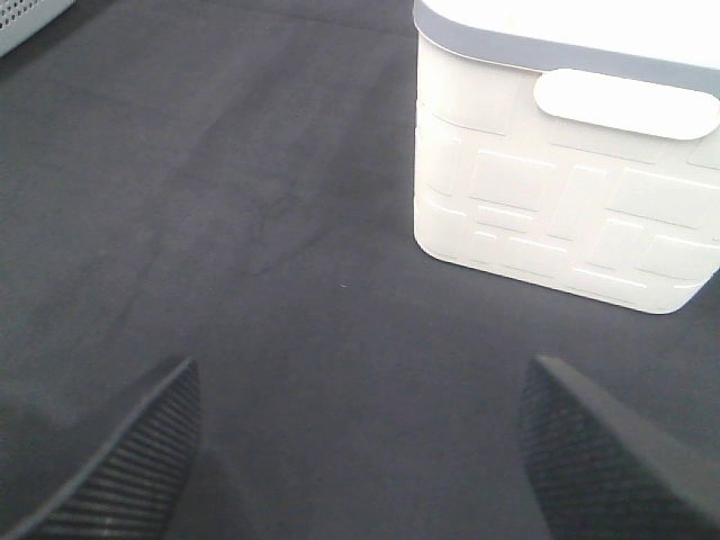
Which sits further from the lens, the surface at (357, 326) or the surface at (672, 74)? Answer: The surface at (357, 326).
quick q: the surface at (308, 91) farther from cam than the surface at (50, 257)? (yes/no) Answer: Yes.
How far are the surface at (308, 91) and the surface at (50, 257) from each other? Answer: Approx. 30 centimetres.
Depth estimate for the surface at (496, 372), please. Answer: Approx. 40 centimetres.
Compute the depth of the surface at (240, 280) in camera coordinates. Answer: Approx. 44 centimetres.
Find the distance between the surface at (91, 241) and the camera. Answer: Approx. 46 centimetres.
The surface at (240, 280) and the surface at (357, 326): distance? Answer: Approx. 10 centimetres.
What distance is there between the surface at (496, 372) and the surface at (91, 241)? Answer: Approx. 33 centimetres.
